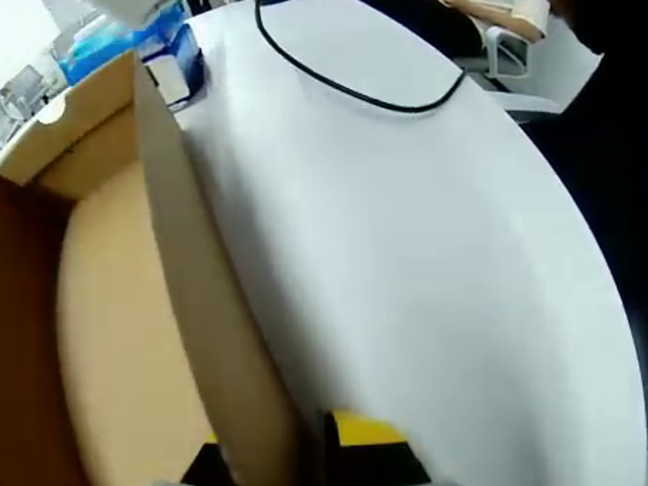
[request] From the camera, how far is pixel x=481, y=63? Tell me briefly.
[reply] Pixel x=481, y=63 sits about 40.3 inches away.
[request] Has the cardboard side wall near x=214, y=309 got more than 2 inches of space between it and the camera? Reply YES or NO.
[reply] YES
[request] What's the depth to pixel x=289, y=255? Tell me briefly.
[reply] It's 6.2 inches away.
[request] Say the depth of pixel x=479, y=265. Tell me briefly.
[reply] Roughly 5.8 inches from the viewpoint.
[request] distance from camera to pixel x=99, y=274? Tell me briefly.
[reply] Its depth is about 6.3 inches.
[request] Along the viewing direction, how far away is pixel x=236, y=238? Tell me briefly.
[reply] I'd estimate 6.5 inches.
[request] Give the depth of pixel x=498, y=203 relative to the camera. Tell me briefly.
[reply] 6.5 inches.
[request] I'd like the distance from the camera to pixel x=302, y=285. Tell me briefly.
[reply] 5.9 inches.
